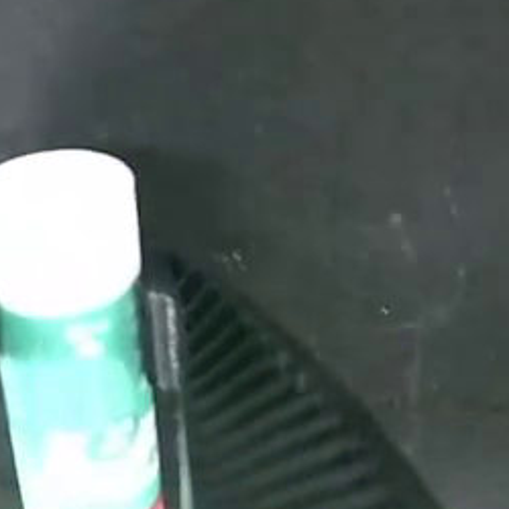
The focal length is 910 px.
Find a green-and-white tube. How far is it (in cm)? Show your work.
Location: (53, 214)
Endpoints: (9, 412), (151, 397)
Span in pixels = √((151 - 9)² + (412 - 397)²) = 143 px
Actual span ≈ 2.0 cm
Depth = focal length · actual span / span in pixels = 910 · 2.0 / 143 = 12.7 cm
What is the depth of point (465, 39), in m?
0.112
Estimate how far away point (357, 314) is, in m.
0.138
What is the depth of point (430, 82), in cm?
11.6
